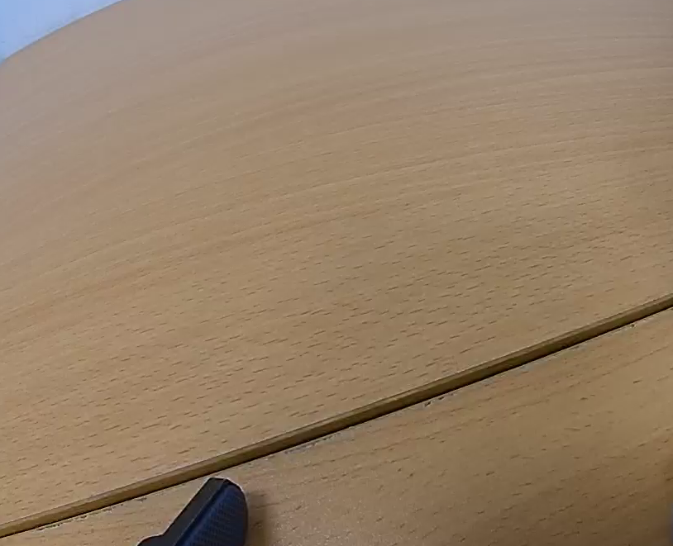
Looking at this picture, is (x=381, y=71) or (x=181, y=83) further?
(x=181, y=83)

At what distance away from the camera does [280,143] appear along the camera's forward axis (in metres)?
0.222

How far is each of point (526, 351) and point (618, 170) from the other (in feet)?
0.312

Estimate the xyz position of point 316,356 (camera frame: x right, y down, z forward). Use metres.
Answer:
(-0.006, 0.023, 0.141)

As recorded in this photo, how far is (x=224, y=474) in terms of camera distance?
123mm

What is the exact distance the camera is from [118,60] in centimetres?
38.8

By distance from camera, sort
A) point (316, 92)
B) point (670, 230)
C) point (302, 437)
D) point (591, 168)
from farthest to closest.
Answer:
point (316, 92) → point (591, 168) → point (670, 230) → point (302, 437)

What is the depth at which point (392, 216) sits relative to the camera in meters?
0.174

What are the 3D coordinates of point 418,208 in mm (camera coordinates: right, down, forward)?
(28, -22, 174)

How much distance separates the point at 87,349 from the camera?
0.162 metres

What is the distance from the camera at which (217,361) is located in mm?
147

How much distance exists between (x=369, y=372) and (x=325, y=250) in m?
0.050

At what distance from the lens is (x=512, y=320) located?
0.446 ft

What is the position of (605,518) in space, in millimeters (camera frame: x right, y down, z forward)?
(59, 56, 94)

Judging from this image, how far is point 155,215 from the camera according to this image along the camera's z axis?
0.669 feet

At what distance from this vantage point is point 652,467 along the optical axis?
0.325 feet

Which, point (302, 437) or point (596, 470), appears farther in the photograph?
point (302, 437)

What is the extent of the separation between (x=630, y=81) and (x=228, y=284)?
220mm

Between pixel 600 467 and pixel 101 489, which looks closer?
pixel 600 467

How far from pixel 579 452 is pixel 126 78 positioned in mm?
379

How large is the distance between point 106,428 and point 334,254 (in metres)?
0.091

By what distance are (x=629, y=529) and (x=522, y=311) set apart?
6.8 cm

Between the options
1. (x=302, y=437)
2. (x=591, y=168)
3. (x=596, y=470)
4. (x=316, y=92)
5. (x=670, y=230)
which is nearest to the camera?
(x=596, y=470)
